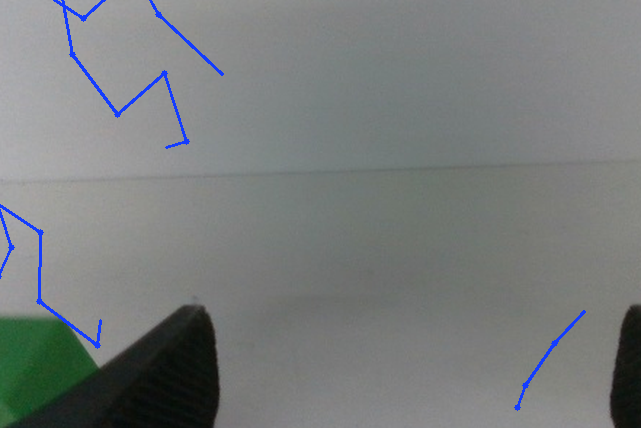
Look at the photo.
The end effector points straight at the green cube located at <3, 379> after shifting 19 cm left and 12 cm down.
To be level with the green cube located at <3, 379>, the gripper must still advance 16 cm.
